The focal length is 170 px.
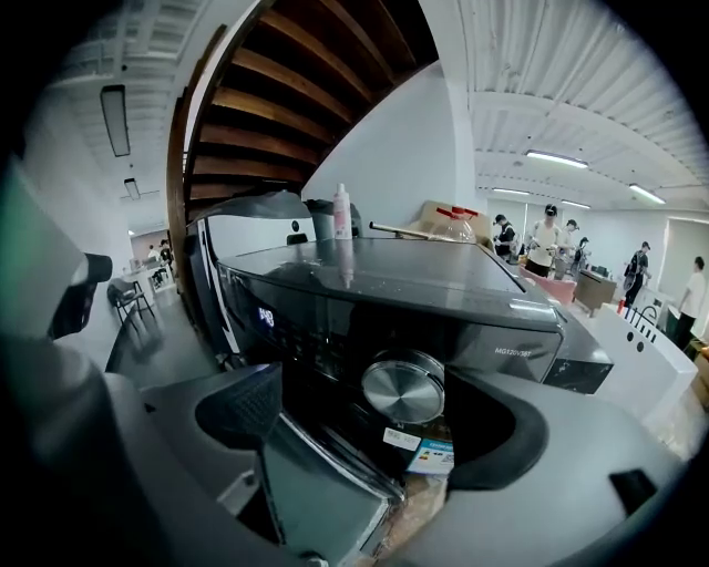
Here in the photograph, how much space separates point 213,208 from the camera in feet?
1.86

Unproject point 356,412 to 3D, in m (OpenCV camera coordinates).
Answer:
(-0.001, 0.145, 0.163)

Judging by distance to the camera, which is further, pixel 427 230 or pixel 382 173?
pixel 382 173

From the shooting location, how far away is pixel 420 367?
0.334 feet

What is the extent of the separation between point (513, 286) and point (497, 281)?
0.03 metres

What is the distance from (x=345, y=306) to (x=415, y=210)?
5.038 ft

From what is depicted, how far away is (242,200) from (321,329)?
28.77 inches

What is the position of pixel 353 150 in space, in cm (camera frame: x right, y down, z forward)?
(-3.4, -132.5, 138.9)

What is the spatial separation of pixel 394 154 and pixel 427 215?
0.65m

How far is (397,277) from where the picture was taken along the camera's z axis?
173 mm

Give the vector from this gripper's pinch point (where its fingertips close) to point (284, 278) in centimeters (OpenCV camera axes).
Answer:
(-7.4, -6.0, 7.1)

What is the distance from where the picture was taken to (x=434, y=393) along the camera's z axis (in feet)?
0.32

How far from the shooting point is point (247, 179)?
4.237 feet

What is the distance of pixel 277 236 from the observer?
667 millimetres

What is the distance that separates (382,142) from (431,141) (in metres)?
0.44

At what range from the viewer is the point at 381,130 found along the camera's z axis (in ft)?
3.98

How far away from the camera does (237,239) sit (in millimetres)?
574

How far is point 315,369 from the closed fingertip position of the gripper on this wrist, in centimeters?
9.1

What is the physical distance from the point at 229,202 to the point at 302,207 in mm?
361

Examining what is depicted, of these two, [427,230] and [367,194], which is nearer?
[427,230]

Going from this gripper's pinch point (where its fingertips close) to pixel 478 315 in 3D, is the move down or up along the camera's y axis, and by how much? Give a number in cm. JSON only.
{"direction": "up", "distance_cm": 3.3}

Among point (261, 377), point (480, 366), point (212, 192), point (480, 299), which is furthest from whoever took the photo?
point (212, 192)

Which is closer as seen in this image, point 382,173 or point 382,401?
point 382,401

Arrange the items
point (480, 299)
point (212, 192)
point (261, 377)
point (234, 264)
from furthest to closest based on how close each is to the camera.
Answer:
point (212, 192), point (234, 264), point (480, 299), point (261, 377)

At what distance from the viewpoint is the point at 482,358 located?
0.301ft

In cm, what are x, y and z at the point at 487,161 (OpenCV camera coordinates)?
(296.5, -281.0, 270.7)

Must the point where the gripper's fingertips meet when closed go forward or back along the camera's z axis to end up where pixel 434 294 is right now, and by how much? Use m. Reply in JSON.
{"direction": "forward", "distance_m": 0.022}
